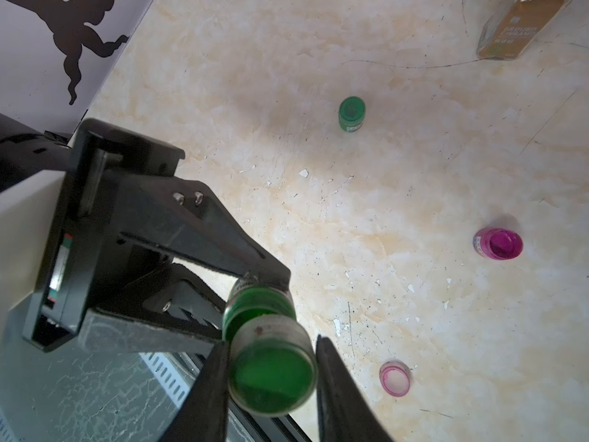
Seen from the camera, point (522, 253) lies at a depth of 0.316 m.
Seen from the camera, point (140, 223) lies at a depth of 0.093 m.
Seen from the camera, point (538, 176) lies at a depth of 0.317 m.
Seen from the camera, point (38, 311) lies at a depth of 0.098 m.
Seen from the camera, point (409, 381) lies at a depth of 0.323 m.
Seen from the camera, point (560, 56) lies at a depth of 0.319 m.
